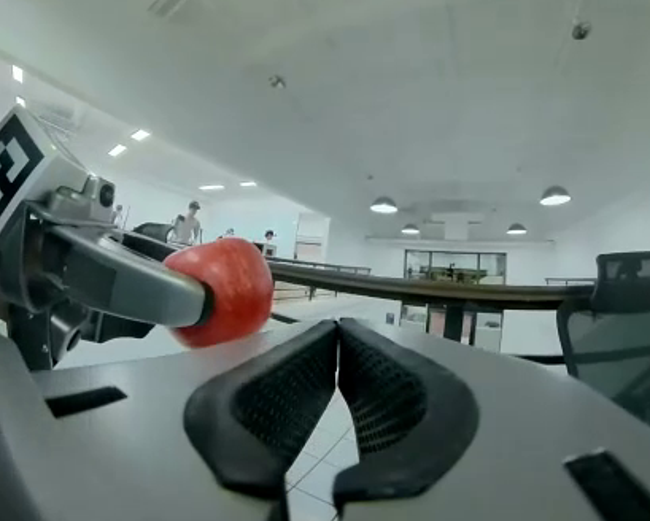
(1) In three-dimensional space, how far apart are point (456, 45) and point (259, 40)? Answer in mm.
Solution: 2307
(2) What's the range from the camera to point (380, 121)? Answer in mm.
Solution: 3221
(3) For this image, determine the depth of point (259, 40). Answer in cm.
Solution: 201.3
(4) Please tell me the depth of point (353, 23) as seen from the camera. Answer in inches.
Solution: 67.4
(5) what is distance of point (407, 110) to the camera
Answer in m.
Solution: 2.897
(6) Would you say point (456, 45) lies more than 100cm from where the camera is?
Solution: yes
